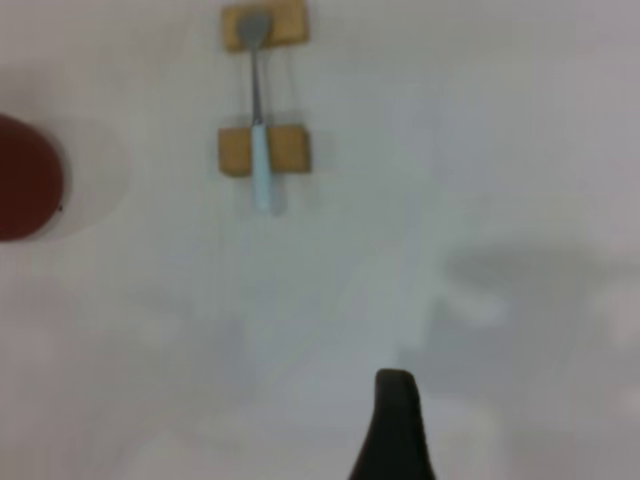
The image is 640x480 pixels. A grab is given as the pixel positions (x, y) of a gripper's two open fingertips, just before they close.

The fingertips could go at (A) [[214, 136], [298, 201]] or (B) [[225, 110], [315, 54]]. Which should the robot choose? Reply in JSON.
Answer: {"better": "A", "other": "off_balance"}

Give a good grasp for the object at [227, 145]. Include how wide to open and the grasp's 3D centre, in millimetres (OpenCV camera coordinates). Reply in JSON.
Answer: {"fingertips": [[221, 187], [315, 127]], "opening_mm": 82, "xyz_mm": [-34, -64, 446]}

